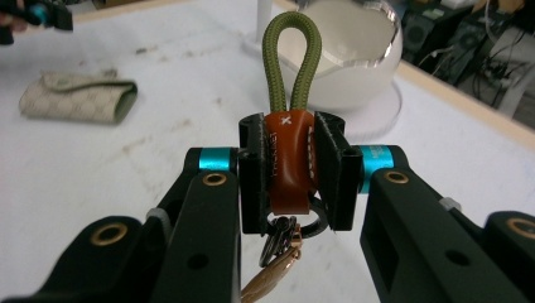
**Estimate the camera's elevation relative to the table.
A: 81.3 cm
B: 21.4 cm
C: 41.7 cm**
B

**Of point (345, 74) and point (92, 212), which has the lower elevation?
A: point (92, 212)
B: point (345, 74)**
A

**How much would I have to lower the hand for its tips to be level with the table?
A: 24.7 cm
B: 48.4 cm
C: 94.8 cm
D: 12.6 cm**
D

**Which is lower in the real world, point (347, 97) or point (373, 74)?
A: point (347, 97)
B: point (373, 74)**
A

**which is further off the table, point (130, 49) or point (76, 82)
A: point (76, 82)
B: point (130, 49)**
A

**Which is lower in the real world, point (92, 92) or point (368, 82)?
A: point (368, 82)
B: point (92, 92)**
B

